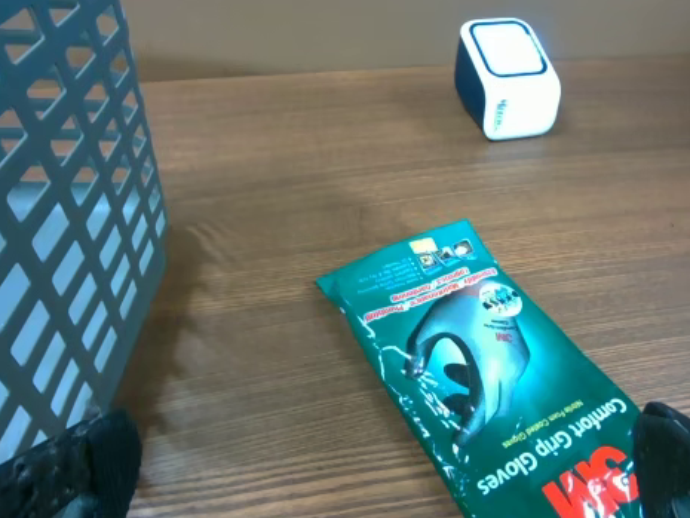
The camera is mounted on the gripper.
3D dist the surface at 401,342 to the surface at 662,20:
65.4 cm.
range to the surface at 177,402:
31.2 cm.
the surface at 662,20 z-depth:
63.8 cm.
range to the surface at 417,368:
30.2 cm.
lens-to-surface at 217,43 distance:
60.0 cm.
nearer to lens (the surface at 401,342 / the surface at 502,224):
The surface at 401,342.
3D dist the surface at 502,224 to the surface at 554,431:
20.1 cm.
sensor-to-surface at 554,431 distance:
27.1 cm.
